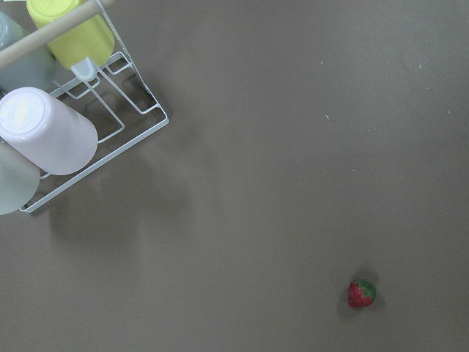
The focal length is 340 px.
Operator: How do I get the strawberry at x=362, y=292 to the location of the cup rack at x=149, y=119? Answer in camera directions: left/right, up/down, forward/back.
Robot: Left: 27.2 cm, then up: 21.9 cm, then forward: 8.4 cm
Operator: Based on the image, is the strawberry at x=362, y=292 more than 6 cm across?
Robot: No
